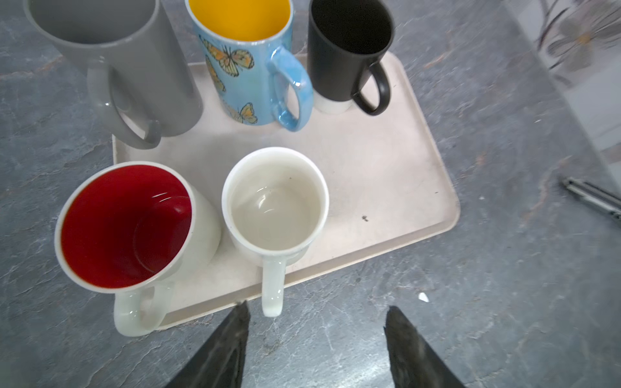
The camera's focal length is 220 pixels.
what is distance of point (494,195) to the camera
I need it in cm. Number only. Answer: 31.6
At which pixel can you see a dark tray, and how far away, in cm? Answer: not in this picture
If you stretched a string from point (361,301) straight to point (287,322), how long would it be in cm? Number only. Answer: 8.4
